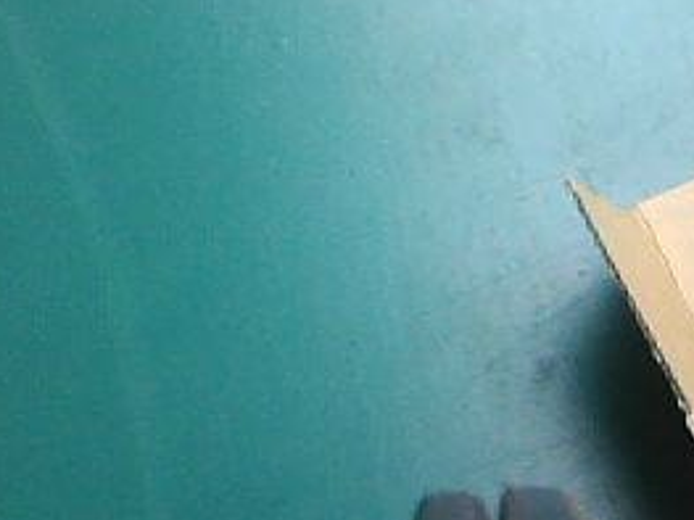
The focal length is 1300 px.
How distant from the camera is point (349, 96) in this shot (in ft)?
1.363

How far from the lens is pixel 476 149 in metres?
0.406

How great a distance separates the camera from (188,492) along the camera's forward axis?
38.8 cm

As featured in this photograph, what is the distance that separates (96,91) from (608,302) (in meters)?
0.175

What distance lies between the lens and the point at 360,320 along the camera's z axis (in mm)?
396

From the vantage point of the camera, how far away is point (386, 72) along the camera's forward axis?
1.365ft

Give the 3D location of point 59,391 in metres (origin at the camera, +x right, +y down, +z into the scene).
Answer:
(-0.084, 0.039, 0.400)

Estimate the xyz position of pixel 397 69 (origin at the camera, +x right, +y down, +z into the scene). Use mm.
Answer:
(16, -61, 416)

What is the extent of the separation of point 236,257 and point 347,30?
8.2cm

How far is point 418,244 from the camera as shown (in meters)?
0.400

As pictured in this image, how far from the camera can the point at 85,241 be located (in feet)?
1.351

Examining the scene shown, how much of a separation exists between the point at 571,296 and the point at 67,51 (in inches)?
7.05

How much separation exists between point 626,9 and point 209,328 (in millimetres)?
166

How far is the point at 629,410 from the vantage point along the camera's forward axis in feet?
1.246

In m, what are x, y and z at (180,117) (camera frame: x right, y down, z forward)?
(-0.052, -0.045, 0.419)

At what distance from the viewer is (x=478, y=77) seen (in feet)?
1.353

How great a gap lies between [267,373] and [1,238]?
94 mm

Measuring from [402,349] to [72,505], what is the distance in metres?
0.105
